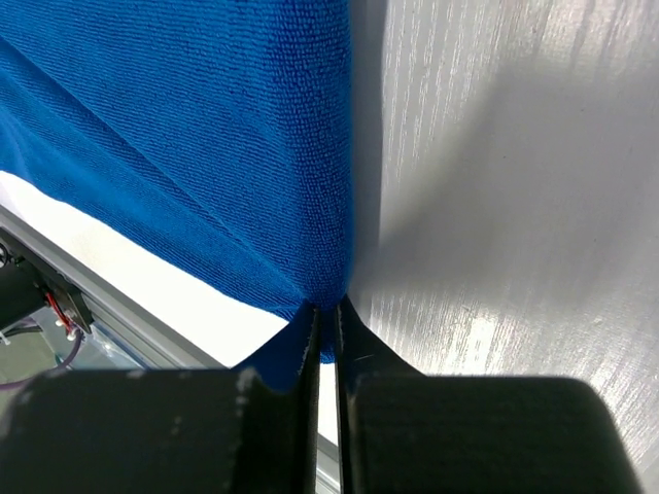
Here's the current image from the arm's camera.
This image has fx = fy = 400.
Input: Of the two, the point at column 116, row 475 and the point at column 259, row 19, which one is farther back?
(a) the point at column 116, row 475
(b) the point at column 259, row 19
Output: (b)
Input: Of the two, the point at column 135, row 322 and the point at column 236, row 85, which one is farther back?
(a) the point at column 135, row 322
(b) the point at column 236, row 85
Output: (a)
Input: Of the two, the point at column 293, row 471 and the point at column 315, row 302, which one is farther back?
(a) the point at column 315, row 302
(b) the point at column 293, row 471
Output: (a)
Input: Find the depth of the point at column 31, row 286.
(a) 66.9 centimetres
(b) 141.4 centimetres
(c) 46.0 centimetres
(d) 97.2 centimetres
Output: (c)
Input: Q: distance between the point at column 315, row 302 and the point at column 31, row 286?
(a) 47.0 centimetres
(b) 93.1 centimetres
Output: (a)
